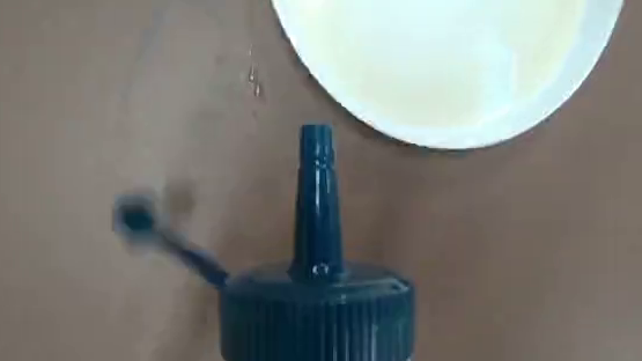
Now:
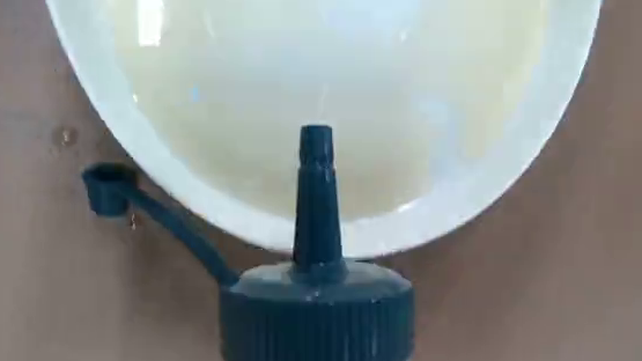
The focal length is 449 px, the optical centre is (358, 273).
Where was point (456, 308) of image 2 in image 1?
[494, 234]
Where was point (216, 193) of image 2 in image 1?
[330, 74]
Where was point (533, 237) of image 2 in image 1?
[563, 184]
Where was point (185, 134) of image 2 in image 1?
[315, 30]
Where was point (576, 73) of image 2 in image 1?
[606, 35]
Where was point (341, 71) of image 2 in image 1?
[431, 11]
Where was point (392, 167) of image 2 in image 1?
[459, 91]
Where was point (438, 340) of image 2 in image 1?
[476, 262]
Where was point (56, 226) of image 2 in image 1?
[203, 84]
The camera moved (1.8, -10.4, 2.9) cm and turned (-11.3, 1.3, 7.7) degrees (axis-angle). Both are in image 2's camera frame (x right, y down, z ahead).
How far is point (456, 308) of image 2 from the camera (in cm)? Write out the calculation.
In image 1: (494, 234)
Lens distortion: small
With the camera's turn undone = (494, 234) rotated by (11.3, -1.3, -7.7) degrees = (476, 125)
Shift in y = 125 - 308 = -183 px
Pixels from centre = 125 - 273 = -148 px
Depth = (focal length * move down - pixels from centre * move ahead) / shift = (449 * (-10.4) - (-148) * 2.9) / (-183) = (-4669.6 - (-429.2)) / (-183) = -4240.4 / (-183) = 23.2 cm
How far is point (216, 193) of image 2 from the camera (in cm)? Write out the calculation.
In image 1: (330, 74)
Lens distortion: small
With the camera's turn undone = (330, 74) rotated by (11.3, -1.3, -7.7) degrees = (280, -37)
Shift in y = -37 - 193 = -230 px
Pixels from centre = -37 - 273 = -310 px
Depth = (focal length * move down - pixels from centre * move ahead) / shift = (449 * (-10.4) - (-310) * 2.9) / (-230) = (-4669.6 - (-899)) / (-230) = -3770.6 / (-230) = 16.4 cm
